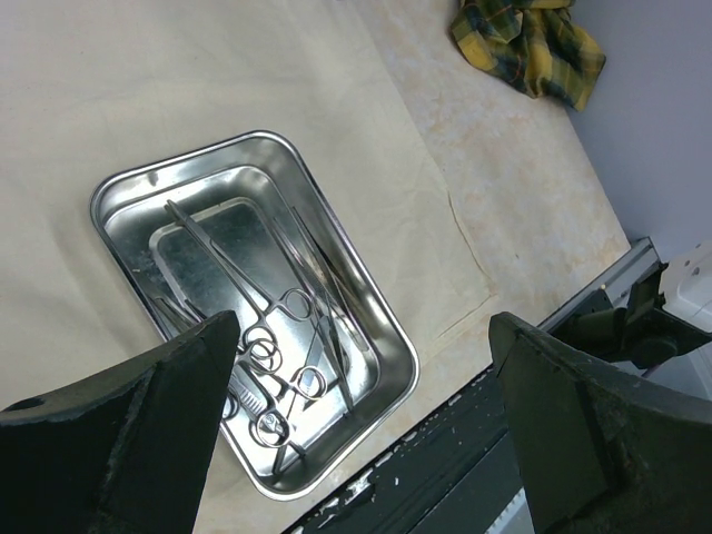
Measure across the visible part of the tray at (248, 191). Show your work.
Actual size ≈ 24.1 cm
Edge pixels: (176, 157), (354, 448)
Size in pixels = sqrt((354 - 176)^2 + (448 - 157)^2) = 341 px
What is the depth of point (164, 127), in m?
0.341
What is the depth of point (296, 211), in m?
0.378
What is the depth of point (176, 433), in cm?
10.3
